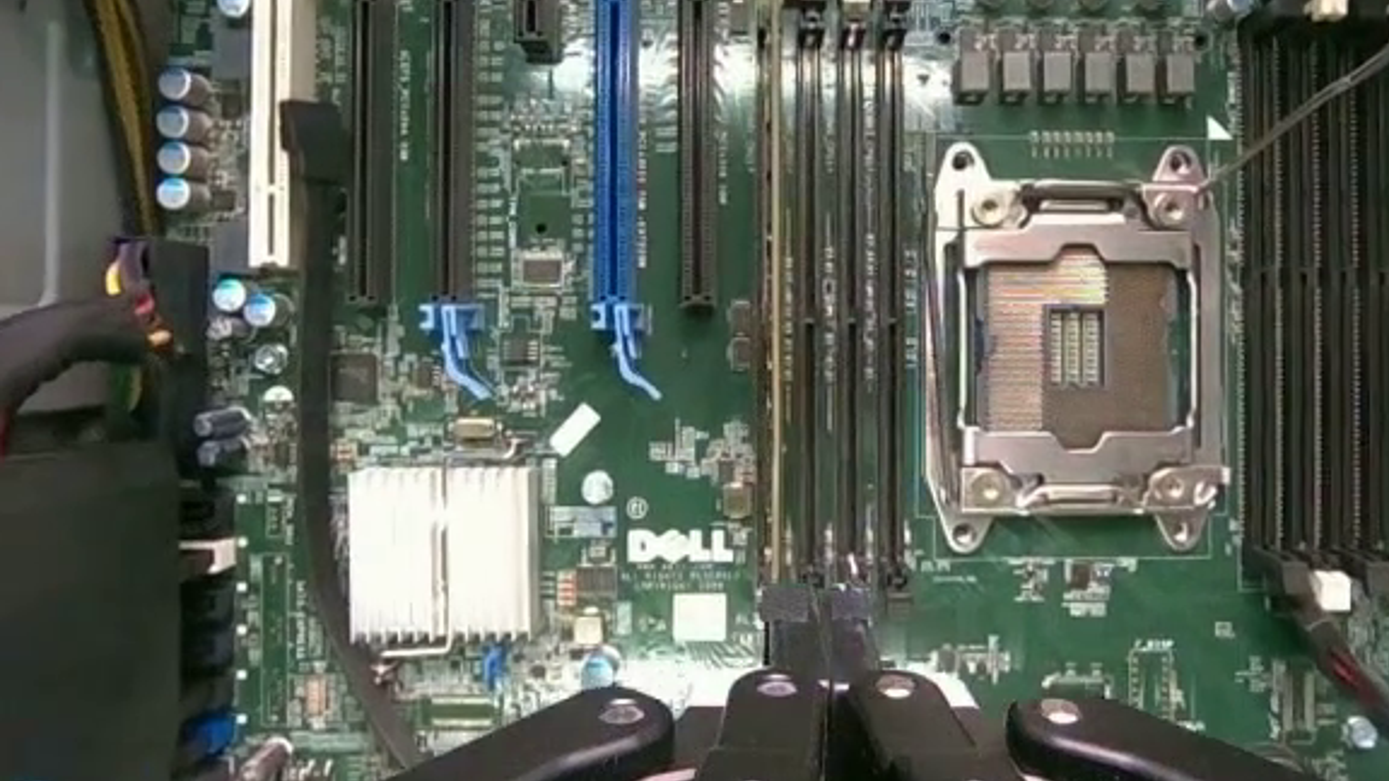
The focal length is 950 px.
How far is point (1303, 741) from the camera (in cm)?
24.4
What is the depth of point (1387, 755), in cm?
24.5
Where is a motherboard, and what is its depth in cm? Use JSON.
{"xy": [806, 235], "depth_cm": 24.1}
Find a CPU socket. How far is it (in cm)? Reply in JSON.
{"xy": [1074, 290], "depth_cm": 24.1}
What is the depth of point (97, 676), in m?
0.189
